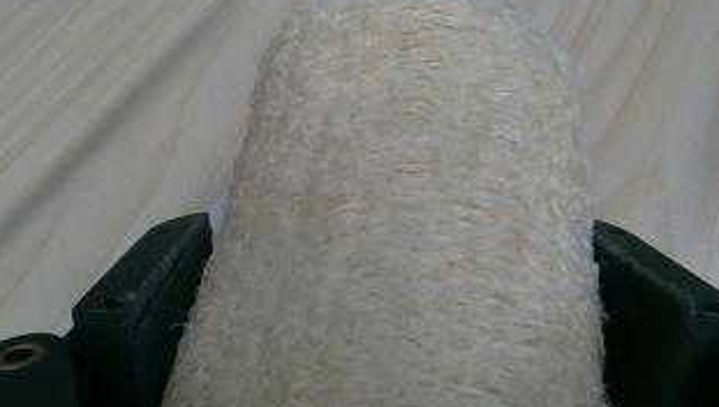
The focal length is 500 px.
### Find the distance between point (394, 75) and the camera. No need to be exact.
7 cm

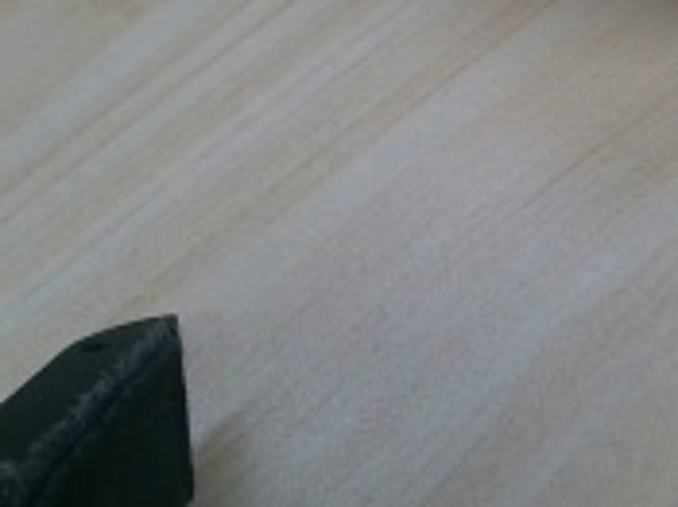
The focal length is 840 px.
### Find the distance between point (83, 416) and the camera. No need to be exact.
7 cm

